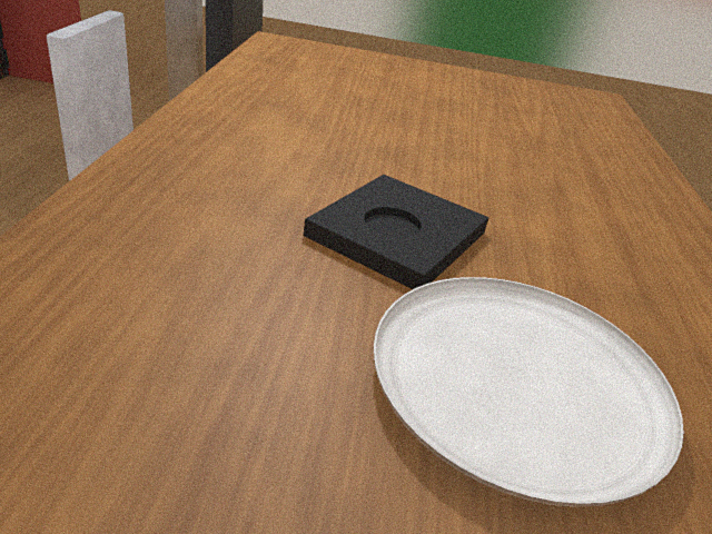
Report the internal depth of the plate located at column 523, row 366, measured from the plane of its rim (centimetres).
1.1

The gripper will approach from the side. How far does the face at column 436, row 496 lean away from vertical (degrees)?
90

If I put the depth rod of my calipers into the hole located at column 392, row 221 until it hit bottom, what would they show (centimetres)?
0.7

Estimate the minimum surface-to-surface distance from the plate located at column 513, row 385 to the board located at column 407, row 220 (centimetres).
0.8

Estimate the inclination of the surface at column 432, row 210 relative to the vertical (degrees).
90

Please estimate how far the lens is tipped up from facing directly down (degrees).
56

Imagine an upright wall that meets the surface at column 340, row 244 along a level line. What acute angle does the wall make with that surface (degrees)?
0

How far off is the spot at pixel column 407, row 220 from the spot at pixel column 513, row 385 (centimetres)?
17.1

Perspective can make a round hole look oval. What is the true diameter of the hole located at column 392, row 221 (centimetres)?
4.4

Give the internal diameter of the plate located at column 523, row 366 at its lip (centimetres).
16.7

